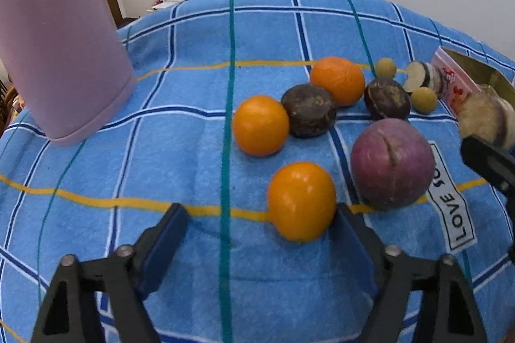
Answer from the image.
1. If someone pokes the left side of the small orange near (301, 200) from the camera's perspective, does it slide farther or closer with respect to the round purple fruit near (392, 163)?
closer
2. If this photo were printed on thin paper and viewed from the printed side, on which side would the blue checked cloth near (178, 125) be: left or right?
left
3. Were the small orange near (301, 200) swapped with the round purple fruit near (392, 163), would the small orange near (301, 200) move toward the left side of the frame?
no
